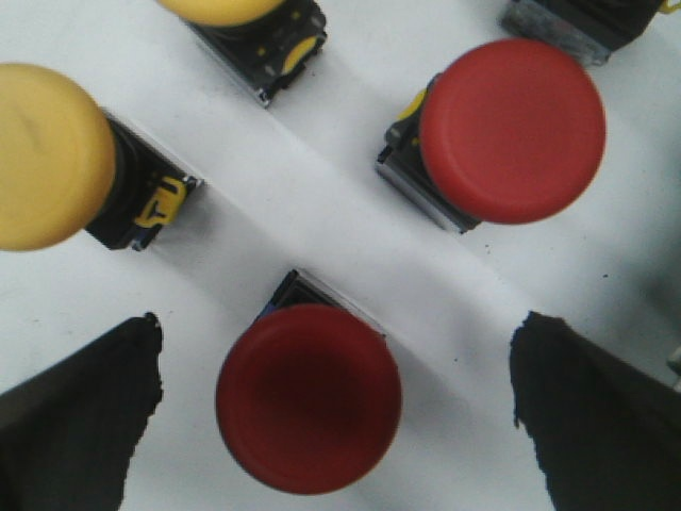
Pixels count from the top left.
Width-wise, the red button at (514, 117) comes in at 0.038m.
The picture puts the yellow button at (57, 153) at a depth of 0.105m.
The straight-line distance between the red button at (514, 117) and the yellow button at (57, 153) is 0.092m.
